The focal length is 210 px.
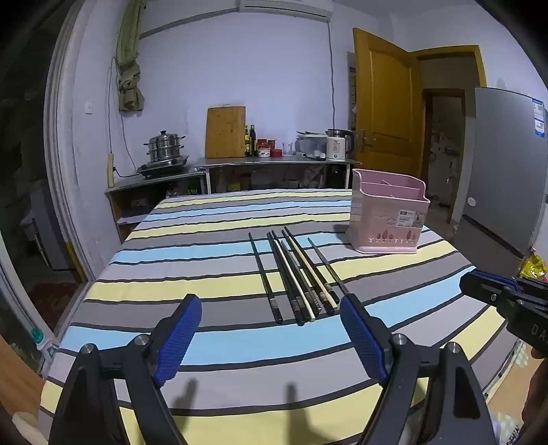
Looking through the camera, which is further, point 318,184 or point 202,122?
point 318,184

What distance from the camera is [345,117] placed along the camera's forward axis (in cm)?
165.5

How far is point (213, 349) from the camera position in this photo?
0.20 m

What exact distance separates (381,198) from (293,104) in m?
1.63

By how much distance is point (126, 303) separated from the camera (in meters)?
0.24

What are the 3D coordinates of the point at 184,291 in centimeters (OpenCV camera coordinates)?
(-12.4, 7.5, 27.7)

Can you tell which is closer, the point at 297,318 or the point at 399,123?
the point at 297,318

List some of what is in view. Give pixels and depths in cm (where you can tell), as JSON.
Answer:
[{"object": "white kettle", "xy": [338, 144], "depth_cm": 132.1}, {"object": "grey fridge", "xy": [507, 164]}, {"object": "open yellow door", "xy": [385, 103], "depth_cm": 129.7}, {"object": "wooden cutting board", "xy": [225, 132], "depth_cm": 149.4}, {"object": "steel steamer pot", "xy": [165, 145], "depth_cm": 121.0}, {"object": "striped tablecloth", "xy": [212, 246], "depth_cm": 38.7}]

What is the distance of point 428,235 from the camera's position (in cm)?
40.8

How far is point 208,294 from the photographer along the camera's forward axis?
27.5 cm

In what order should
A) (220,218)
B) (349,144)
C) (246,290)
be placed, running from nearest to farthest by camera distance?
(246,290), (220,218), (349,144)

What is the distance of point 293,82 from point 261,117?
0.45 meters

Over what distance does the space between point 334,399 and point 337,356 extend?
0.169 ft

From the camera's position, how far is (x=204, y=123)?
147.1 centimetres

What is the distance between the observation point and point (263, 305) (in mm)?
258

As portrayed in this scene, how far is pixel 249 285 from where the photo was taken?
11.53 inches

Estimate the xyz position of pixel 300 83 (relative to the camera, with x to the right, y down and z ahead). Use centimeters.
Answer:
(25.4, -135.2, 144.3)

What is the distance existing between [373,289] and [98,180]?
4.918 ft
